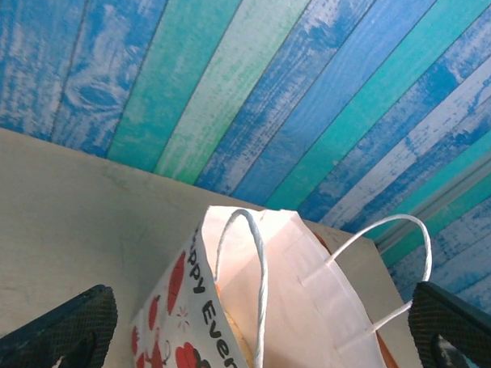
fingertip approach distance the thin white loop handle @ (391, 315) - 12.4 centimeters
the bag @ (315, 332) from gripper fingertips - 26.3 centimeters
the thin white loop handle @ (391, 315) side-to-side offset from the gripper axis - Right 11.2 centimeters
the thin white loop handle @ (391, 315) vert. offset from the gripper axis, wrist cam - Down 14.8 centimeters
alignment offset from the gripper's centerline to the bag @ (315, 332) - Right 5.6 centimeters / down 20.5 centimeters
